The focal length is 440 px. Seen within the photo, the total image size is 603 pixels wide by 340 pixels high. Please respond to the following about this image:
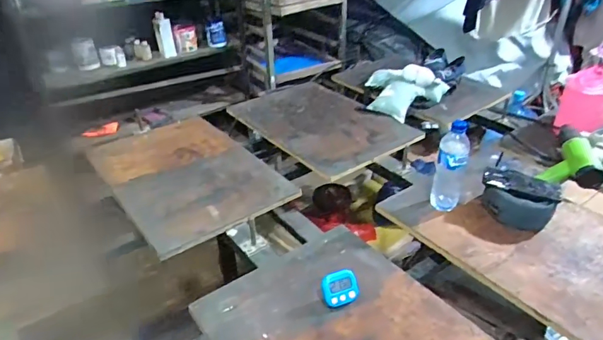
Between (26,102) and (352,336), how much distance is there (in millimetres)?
2375

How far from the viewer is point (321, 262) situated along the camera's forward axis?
37.32 inches

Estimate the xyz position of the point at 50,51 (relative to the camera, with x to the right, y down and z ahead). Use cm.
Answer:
(-129.1, -60.7, 224.8)

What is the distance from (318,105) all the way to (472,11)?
48.29 inches

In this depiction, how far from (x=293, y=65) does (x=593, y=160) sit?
6.138 ft

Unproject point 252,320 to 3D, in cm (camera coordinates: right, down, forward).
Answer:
(-9.2, 28.2, 82.2)

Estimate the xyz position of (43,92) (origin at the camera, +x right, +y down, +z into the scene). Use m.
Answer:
(-1.402, -0.419, 2.376)

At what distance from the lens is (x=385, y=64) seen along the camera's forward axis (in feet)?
7.474

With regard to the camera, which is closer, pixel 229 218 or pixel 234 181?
pixel 229 218

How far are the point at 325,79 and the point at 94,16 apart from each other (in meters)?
1.238

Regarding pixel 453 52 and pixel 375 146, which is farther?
pixel 453 52

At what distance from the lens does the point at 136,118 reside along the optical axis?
2675 mm

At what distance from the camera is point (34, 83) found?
235.0cm

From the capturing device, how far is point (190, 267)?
2051mm

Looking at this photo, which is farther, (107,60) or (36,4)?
(107,60)

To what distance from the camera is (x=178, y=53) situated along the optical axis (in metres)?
2.564

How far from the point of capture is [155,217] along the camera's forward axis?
1107 millimetres

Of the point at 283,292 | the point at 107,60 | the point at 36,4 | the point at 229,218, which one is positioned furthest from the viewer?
the point at 107,60

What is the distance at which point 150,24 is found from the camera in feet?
7.822

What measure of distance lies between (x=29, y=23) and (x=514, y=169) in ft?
7.469

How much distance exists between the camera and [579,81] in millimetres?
1347

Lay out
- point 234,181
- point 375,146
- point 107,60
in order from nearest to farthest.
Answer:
point 234,181 < point 375,146 < point 107,60

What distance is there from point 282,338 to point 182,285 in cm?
134.5
